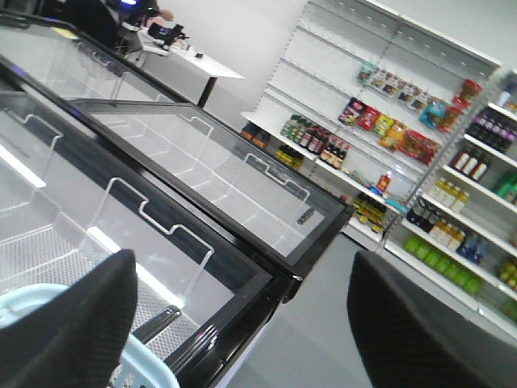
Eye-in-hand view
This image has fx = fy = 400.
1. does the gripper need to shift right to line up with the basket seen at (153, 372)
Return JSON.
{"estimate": false}
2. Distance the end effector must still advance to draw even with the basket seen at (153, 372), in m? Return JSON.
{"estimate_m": 0.191}
